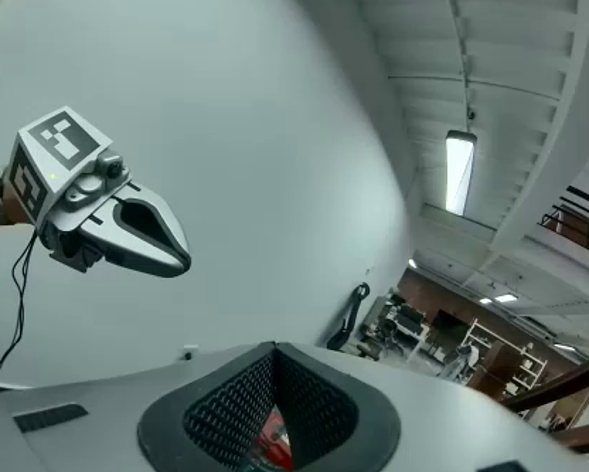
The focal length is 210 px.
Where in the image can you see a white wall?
[245, 85]

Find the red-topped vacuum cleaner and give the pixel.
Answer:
[272, 445]

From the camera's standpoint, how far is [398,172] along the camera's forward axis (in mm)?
1891

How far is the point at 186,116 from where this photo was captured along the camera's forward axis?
24.49 inches

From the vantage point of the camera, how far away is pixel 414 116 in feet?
5.07

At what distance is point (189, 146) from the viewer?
67.2 cm

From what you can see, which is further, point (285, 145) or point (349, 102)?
point (349, 102)

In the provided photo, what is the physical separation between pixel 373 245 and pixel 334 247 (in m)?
0.70

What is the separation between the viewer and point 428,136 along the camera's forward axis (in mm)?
1668

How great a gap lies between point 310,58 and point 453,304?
23.796ft

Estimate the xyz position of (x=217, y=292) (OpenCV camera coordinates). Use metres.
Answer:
(-0.382, 0.284, 1.007)

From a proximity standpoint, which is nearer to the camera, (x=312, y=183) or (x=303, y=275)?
(x=312, y=183)

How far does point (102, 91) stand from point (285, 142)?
735mm

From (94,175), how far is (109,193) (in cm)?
2.4

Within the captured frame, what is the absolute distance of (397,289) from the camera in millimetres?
3077

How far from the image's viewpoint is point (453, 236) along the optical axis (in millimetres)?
3346

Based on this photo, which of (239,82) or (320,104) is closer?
(239,82)

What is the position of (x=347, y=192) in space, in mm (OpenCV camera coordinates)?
(362, -297, 1431)

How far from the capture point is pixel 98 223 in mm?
148
